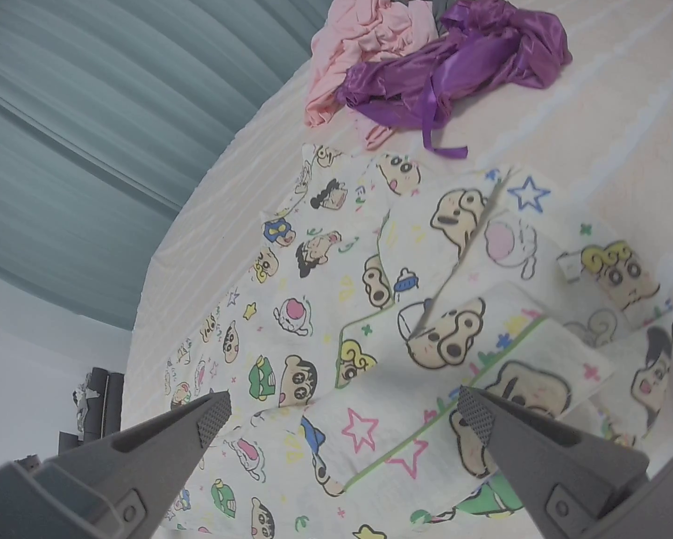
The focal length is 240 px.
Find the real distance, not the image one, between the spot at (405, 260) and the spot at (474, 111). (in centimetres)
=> I get 17.5 centimetres.
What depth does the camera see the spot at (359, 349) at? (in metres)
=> 0.166 metres or so.
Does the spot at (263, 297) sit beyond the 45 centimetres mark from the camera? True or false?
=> false
